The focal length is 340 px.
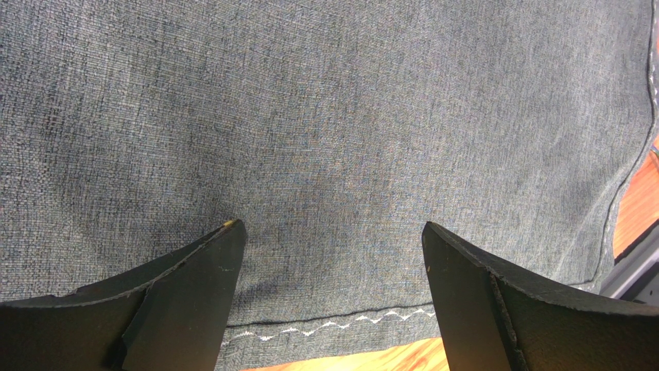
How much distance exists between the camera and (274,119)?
156 millimetres

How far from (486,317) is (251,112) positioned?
12.1 centimetres

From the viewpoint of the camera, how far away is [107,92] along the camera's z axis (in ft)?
0.408

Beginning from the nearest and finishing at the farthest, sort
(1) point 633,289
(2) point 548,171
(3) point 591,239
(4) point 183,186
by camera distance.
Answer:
(4) point 183,186 → (2) point 548,171 → (3) point 591,239 → (1) point 633,289

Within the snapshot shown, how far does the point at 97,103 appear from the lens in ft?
0.405

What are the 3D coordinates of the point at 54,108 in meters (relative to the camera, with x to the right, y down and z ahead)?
(-0.099, -0.029, 0.118)

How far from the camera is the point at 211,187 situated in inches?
5.76

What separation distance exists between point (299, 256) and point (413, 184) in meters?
0.081

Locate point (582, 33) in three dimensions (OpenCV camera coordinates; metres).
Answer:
(0.202, -0.126, 0.269)

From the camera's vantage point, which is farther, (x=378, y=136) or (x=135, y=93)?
(x=378, y=136)

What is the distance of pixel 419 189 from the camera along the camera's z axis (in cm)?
20.4

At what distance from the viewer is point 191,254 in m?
0.102

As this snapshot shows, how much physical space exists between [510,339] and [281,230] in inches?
4.38

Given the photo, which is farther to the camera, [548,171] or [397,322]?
[548,171]

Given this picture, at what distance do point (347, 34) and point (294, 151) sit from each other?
6.5cm

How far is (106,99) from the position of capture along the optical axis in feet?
0.408

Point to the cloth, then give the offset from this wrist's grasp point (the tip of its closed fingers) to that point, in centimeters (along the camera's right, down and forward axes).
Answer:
(348, 115), offset (0.8, -5.7, 2.5)

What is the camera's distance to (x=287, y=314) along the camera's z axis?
0.561 feet
